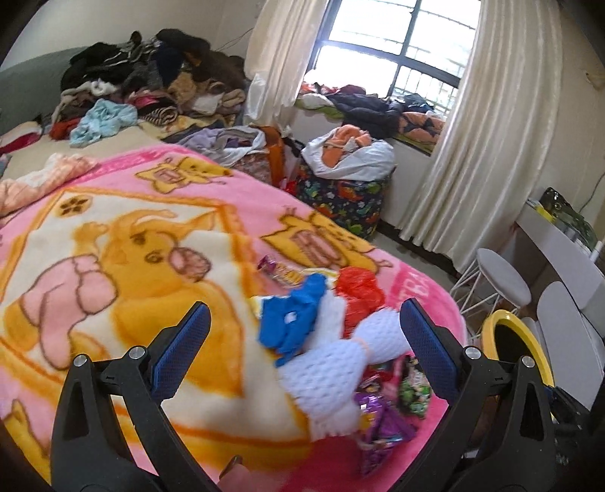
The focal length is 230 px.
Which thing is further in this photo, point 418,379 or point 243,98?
point 243,98

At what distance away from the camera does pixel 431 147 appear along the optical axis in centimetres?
119.3

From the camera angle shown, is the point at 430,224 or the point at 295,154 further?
the point at 295,154

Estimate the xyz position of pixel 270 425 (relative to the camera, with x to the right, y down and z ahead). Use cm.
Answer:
(-2.6, 14.7, 14.2)

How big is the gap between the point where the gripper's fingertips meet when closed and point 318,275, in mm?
85

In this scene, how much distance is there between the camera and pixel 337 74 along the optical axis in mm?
1919

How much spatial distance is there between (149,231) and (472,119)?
1.44 meters

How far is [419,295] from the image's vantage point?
0.34m

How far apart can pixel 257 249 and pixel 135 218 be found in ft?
0.69

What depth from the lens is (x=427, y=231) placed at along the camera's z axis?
4.215 ft

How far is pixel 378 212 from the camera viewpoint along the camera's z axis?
1.28 metres

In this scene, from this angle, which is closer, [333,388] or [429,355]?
[429,355]

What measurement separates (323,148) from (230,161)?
1.611 feet

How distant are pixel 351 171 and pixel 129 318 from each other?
1.07 meters

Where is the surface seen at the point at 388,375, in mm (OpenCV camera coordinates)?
(86, 134, 193)

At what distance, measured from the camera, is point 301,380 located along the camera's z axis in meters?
0.15

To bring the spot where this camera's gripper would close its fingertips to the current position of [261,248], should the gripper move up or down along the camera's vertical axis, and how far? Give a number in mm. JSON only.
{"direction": "up", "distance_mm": 24}

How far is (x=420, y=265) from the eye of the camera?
4.593ft

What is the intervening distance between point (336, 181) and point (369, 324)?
3.281ft

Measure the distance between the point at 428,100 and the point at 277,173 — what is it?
61.69 inches

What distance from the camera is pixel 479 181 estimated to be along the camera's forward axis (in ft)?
3.42

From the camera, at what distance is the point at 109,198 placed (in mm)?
328

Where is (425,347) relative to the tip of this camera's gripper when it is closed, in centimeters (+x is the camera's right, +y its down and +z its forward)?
(5.1, 1.0, -5.0)

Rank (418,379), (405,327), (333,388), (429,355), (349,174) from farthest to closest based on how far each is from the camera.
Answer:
(349,174), (418,379), (333,388), (405,327), (429,355)

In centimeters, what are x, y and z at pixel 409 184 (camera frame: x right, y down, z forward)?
(68.1, -35.6, 134.6)

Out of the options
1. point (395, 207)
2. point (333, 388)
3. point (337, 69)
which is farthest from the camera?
point (337, 69)

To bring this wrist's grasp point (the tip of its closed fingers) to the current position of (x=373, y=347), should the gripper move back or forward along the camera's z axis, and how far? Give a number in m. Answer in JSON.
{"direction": "forward", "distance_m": 0.049}
